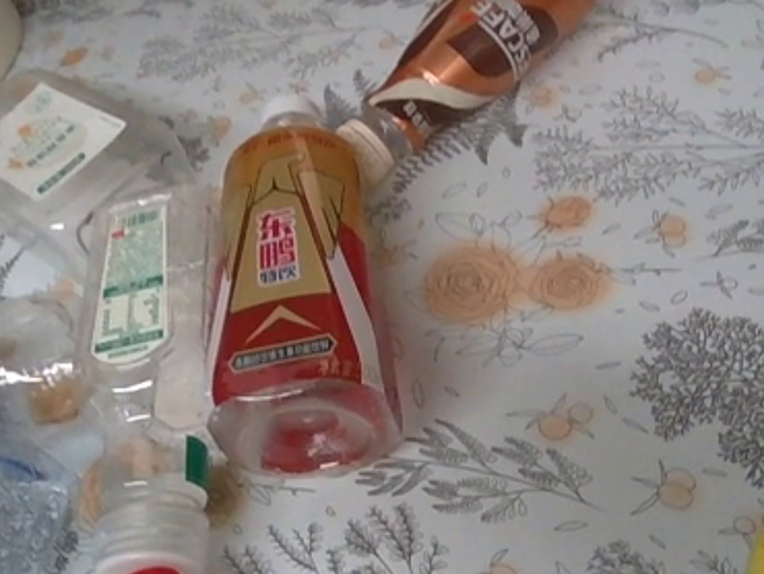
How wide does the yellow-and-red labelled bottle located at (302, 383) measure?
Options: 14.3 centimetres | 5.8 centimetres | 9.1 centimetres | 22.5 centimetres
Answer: 5.8 centimetres
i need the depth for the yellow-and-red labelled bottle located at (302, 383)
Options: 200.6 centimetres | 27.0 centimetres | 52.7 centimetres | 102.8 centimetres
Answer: 27.0 centimetres
